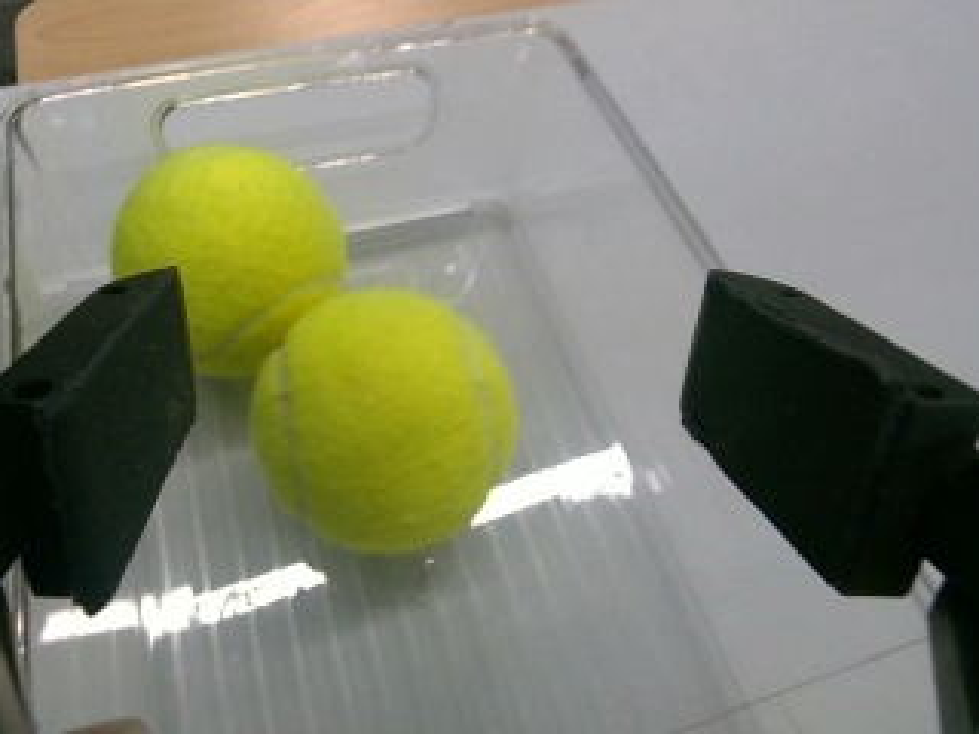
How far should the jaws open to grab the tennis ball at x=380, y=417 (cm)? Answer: The tennis ball at x=380, y=417 has a width of 5.9 cm.
